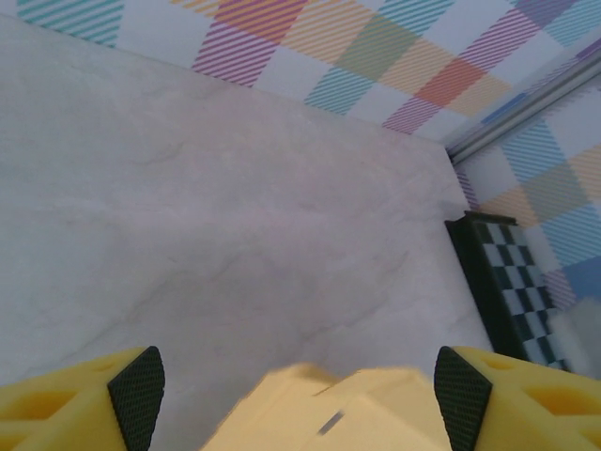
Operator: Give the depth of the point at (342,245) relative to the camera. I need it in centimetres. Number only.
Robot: 47.9
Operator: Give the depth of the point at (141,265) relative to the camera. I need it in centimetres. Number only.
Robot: 32.8
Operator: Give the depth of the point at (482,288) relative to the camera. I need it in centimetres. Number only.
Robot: 58.8
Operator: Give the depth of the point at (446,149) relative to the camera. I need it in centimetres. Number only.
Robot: 80.4
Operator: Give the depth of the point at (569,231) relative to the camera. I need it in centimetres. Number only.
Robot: 65.3
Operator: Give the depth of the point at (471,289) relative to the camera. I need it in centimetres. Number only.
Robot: 59.8
